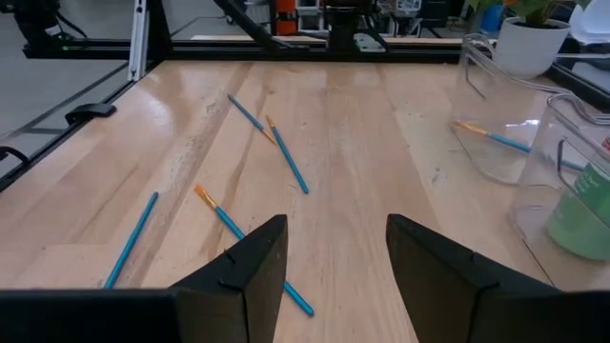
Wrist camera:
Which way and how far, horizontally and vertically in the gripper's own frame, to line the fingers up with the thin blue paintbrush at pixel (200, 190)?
Left by 11.6 cm, down by 6.6 cm

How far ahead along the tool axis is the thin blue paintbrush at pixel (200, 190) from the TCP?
18.2 cm

